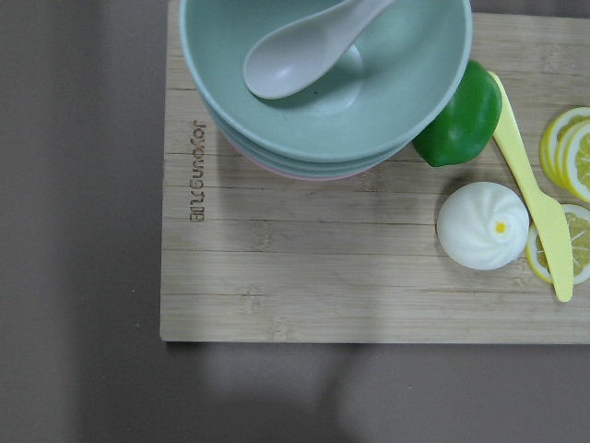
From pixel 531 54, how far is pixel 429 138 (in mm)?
120

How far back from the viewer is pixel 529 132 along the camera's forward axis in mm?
313

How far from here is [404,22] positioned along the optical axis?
235 mm

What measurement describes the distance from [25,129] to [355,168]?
24.8 centimetres

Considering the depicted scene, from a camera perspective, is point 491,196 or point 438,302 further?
point 438,302

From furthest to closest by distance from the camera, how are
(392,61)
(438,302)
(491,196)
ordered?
1. (438,302)
2. (491,196)
3. (392,61)

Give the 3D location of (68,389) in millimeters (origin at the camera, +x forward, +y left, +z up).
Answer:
(313, 167, -124)

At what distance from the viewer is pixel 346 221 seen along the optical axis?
0.304 meters

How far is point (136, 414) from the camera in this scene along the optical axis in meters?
0.315

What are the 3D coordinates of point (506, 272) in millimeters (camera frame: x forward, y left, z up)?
(310, -153, -38)

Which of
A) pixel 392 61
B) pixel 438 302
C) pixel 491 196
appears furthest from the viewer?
pixel 438 302

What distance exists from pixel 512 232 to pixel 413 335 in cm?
9.9

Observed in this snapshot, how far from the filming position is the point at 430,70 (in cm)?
21.7

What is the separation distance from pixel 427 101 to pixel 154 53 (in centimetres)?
20.8

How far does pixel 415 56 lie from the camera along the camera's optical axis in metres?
0.231

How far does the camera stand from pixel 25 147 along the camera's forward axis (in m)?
0.309

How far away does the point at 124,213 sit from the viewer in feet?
1.025

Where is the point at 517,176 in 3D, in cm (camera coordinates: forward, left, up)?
(30.5, -15.8, 3.1)

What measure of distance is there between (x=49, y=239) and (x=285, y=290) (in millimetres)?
176

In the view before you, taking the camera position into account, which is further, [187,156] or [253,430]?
[253,430]

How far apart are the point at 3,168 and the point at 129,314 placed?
14.0cm

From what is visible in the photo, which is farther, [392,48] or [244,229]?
[244,229]

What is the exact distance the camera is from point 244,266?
0.987ft
